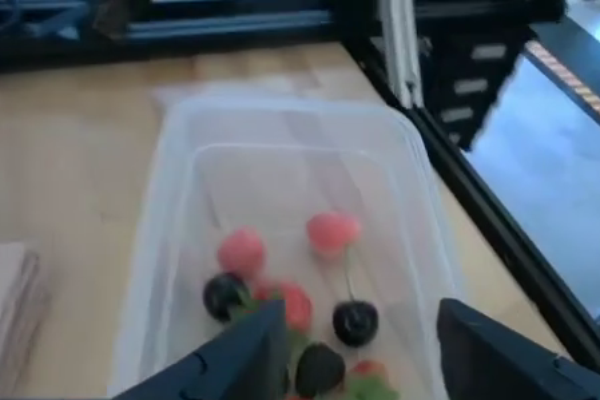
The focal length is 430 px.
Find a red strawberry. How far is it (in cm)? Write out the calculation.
Position in the image: (242, 254)
Edges: (226, 237), (260, 271)
Size in pixels = √((260 − 226)² + (271 − 237)²) = 48 px
Real size ≈ 2.8 cm
Distance from the camera = focal length × real size / size in pixels = 430 × 2.8 / 48 = 25.1 cm
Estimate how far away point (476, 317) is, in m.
0.09
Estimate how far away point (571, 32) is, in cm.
250.6
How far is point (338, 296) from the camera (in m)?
0.25
